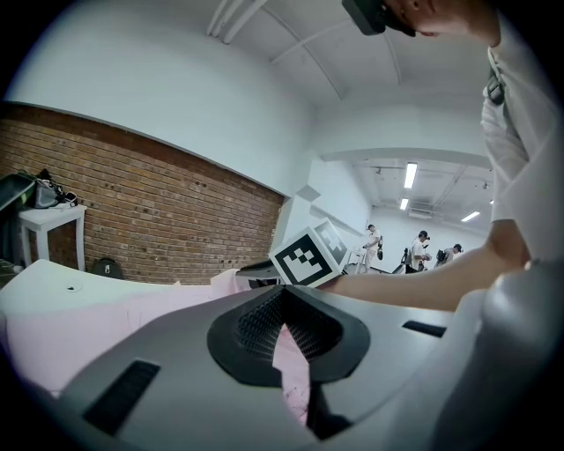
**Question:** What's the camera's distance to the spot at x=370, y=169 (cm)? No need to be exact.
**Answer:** It's about 322 cm away.

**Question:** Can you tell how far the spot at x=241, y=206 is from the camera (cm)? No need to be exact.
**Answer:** Depth: 148 cm.

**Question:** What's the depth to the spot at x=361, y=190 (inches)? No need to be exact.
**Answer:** 165 in.

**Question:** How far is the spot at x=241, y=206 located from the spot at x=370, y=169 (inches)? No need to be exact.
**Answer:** It's about 145 in.

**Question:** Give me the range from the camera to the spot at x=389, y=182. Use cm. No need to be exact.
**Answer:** 354 cm from the camera.

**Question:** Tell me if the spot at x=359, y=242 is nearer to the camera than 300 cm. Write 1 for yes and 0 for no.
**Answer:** 0

